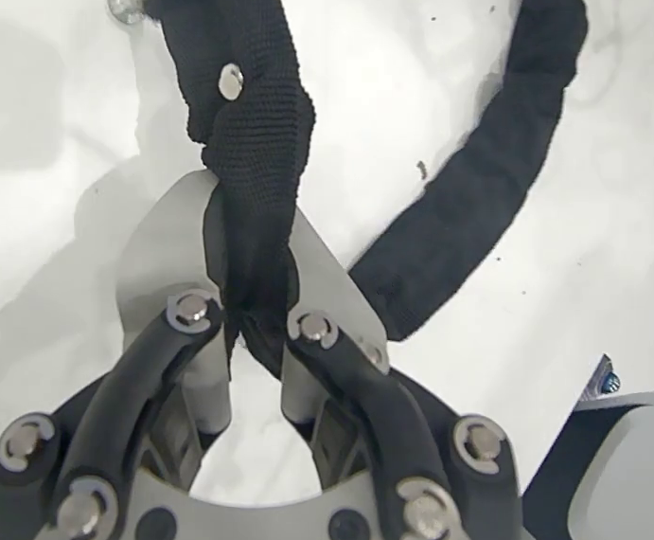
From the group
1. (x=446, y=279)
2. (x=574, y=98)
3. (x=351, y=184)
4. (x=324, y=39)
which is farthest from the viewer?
(x=574, y=98)

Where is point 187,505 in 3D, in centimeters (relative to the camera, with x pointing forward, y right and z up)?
(6.4, -1.9, -3.3)

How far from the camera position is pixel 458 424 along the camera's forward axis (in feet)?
0.268

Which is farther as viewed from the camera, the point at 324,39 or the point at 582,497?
the point at 582,497

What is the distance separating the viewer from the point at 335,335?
90 mm

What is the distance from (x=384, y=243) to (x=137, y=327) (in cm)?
11.6

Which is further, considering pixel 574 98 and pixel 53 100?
pixel 574 98

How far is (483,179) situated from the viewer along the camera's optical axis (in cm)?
20.3

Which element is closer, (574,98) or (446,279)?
(446,279)

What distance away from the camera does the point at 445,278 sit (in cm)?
20.7

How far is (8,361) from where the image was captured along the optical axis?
119 millimetres

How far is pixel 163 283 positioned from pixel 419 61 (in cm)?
13.8

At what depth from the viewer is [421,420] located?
0.079 meters

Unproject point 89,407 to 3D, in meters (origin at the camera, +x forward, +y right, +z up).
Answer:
(0.073, -0.039, -0.023)

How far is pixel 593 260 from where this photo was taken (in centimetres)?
28.7

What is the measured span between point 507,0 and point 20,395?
0.239 meters

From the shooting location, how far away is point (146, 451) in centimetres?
7.2

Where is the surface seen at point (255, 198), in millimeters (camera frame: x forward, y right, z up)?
(99, -16, 16)

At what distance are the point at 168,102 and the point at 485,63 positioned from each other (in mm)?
141

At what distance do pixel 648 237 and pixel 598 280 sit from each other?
0.062 metres

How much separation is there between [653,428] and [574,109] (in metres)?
0.311

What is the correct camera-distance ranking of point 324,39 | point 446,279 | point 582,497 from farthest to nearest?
point 582,497 → point 446,279 → point 324,39

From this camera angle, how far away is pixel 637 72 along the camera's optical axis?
0.267 m
